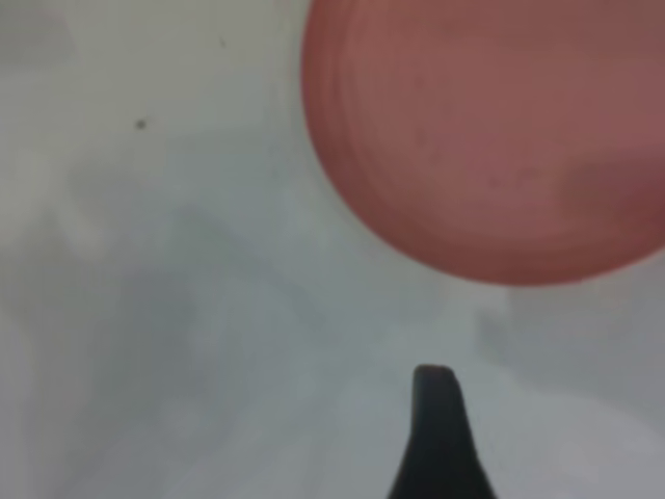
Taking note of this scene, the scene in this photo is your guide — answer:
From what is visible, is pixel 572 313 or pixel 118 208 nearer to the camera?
pixel 572 313

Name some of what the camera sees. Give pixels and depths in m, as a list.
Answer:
- pink plate [488,136]: 0.294 m

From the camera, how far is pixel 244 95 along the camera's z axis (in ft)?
1.12

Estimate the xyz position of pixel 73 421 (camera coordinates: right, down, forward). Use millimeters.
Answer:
(-149, 98, 375)

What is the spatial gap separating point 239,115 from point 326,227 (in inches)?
3.11

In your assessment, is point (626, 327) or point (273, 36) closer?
point (626, 327)

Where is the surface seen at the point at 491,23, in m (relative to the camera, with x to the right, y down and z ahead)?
(0.076, -0.107, 0.294)

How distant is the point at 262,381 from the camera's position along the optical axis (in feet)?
1.10

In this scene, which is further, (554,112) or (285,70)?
(285,70)

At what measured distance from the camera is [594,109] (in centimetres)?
28.0

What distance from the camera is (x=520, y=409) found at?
0.30 m

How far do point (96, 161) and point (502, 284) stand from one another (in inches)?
9.45

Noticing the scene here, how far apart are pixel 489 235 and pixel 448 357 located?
62mm

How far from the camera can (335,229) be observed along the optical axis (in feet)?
1.06

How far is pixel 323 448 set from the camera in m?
0.33

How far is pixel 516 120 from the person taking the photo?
29.0 centimetres

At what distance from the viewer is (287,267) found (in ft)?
1.09

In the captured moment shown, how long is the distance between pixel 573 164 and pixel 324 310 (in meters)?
0.14
